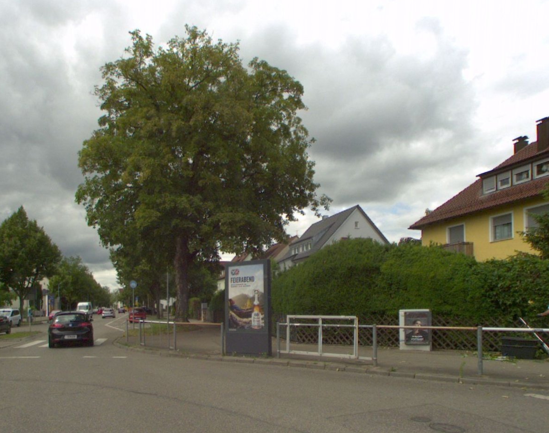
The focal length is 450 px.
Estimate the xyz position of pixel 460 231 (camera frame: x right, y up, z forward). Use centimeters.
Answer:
(1138, -116, 3023)

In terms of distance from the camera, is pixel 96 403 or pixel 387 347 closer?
pixel 96 403

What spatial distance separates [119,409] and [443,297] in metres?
9.52

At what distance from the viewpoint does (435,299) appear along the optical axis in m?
12.9

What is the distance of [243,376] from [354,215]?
148 ft

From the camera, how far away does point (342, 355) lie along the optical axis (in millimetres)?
10374

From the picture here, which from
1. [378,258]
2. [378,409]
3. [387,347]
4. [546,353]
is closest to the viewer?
[378,409]

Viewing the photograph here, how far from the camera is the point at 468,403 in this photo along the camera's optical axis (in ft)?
21.5

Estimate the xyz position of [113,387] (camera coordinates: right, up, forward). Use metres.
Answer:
(-3.05, -3.16, 7.82)

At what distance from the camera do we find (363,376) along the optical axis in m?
8.87

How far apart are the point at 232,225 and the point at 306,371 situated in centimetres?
1226

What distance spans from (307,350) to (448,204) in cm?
2290

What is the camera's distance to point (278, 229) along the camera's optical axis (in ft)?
77.7

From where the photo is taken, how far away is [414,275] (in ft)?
42.4

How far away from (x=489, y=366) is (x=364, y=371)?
2523mm

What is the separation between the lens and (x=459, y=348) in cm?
1249

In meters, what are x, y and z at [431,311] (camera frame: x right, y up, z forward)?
(4.30, -2.64, 12.93)

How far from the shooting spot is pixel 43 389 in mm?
7804

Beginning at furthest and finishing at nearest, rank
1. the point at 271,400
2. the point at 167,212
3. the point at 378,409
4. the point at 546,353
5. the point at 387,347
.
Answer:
the point at 167,212 > the point at 387,347 > the point at 546,353 > the point at 271,400 > the point at 378,409

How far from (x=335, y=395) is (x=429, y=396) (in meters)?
1.41

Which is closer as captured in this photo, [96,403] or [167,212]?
[96,403]

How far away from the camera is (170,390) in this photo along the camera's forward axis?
7579 mm
